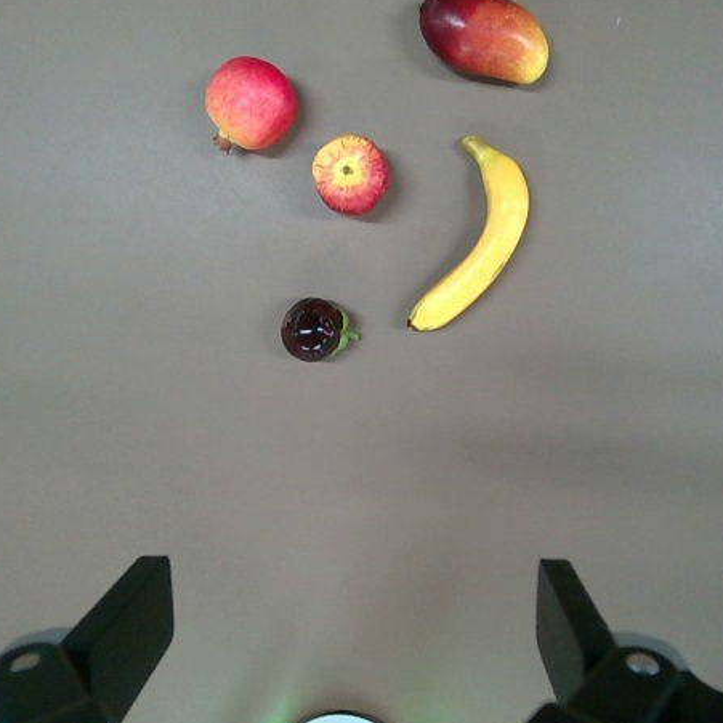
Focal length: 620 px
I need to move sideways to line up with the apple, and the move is 0.025 metres left.
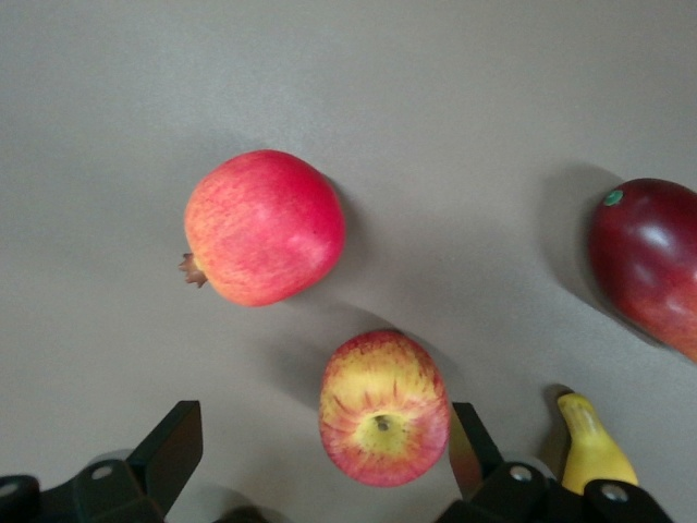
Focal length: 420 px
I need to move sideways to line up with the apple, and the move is 0.025 metres right.
